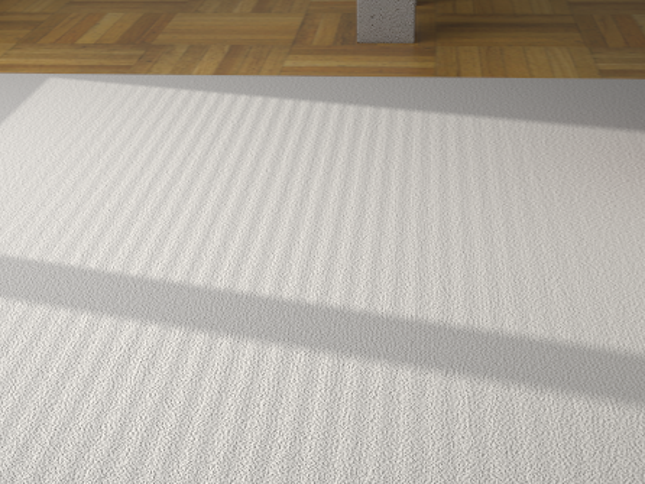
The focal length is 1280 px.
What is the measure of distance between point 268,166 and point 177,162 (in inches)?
9.5

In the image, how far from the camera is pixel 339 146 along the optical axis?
3396 mm

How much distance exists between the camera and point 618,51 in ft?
14.1

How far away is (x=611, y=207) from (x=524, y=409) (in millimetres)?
960

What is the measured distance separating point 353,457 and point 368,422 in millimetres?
106

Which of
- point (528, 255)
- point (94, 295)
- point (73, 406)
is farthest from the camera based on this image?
point (528, 255)

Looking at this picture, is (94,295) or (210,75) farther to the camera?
(210,75)

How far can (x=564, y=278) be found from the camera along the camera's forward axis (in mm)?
2622

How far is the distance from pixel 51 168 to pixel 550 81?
1.59 m

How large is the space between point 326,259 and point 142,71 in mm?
1640

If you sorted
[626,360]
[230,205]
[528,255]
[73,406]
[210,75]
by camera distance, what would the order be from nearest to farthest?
[73,406] → [626,360] → [528,255] → [230,205] → [210,75]

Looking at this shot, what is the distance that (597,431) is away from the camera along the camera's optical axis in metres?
2.09

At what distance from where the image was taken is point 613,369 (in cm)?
227

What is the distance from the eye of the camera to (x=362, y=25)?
4.41 meters

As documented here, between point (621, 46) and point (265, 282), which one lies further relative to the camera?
point (621, 46)

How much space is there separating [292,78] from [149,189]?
1042 millimetres

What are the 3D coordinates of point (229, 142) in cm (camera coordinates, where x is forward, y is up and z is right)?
(344, 27, -25)

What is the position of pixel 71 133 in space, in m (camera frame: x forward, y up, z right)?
(3.52, 0.30, -0.70)

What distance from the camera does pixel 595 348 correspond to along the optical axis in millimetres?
2343

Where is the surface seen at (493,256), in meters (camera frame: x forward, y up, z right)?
(2.72, -0.03, 0.36)

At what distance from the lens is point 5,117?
367cm

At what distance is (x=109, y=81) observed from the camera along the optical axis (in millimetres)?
4013

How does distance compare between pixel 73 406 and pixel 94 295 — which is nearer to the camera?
pixel 73 406
